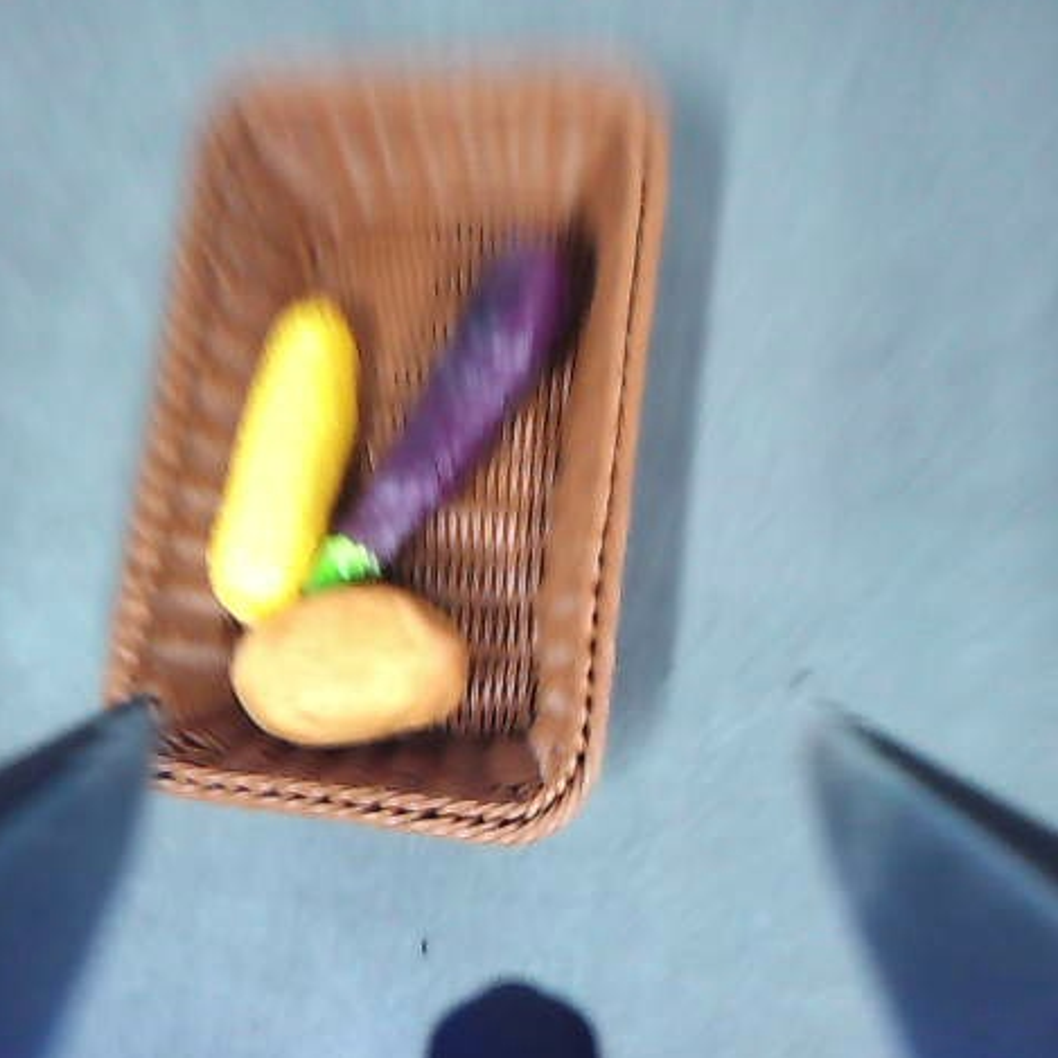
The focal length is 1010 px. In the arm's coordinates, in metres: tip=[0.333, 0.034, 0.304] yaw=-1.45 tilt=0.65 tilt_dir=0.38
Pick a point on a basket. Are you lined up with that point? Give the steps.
Basket: at (418, 192)
Going straight down, the gripper lands at: (630, 768)
Error right in the picture: about -0.087 m
Error up in the picture: about 0.247 m
Picture right, in the arm's axes = (cos(yaw), sin(yaw)) = (cos(-1.45), sin(-1.45)) = (0.121, -0.993)
Picture up, in the arm's axes = (-sin(yaw), cos(yaw)) = (0.993, 0.121)
Move = error right * picture right + error up * picture up = -0.087 * (0.121, -0.993) + 0.247 * (0.993, 0.121) = (0.235, 0.116) m
Goal = tip + move = (0.333, 0.034) + (0.235, 0.116) = (0.568, 0.150) m
Length of the move = sqrt(0.235^2 + 0.116^2) = 0.262 m
Lined up (within 0.02 m)? 0.262 >= 0.02, so no
